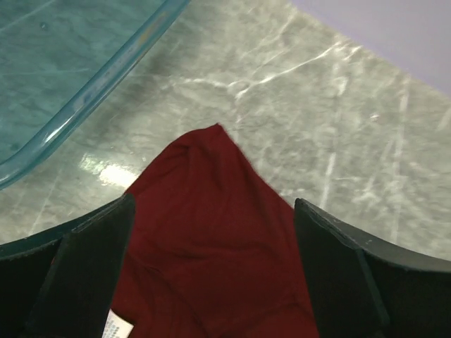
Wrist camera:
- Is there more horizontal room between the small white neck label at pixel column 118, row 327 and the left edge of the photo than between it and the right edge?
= no
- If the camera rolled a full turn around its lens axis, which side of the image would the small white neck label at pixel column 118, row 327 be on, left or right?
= left
